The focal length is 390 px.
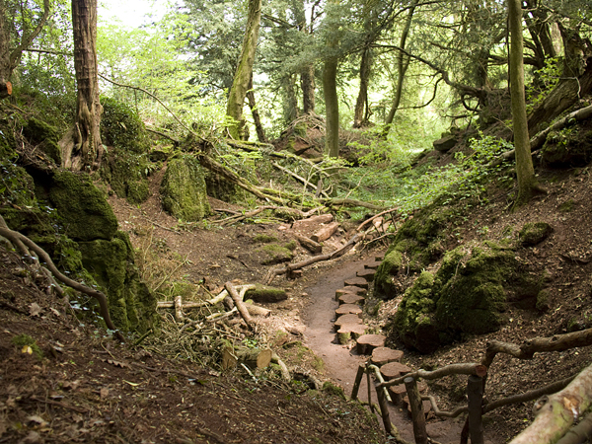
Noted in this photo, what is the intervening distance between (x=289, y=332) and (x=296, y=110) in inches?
670

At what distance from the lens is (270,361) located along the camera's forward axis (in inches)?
191

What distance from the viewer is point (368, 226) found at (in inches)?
493

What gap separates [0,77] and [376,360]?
27.0ft

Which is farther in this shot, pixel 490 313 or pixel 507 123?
pixel 507 123

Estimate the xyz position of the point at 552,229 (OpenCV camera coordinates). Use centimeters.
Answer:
(334, 10, 507)

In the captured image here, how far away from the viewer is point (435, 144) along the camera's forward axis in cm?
1716

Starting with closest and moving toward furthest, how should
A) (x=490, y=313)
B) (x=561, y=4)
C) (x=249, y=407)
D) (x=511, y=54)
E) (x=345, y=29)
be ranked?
(x=249, y=407)
(x=490, y=313)
(x=511, y=54)
(x=561, y=4)
(x=345, y=29)

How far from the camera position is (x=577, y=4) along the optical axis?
749cm

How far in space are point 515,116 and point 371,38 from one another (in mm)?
8245

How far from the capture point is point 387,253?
320 inches

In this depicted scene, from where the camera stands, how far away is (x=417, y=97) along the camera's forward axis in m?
21.3

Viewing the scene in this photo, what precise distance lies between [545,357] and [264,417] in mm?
2959

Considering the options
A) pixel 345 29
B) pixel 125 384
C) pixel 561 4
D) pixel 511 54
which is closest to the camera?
pixel 125 384

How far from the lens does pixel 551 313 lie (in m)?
4.36

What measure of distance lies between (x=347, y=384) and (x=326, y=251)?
6127 millimetres

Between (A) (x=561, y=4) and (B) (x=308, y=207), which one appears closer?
(A) (x=561, y=4)

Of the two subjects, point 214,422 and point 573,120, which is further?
point 573,120

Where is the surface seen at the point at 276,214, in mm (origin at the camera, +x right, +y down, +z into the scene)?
(-637, -244, 12730)

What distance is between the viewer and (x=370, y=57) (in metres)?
16.8

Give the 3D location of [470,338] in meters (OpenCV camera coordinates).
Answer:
(2.24, 1.51, 5.01)

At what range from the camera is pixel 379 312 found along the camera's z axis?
7.14m

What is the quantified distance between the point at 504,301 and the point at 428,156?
13837mm
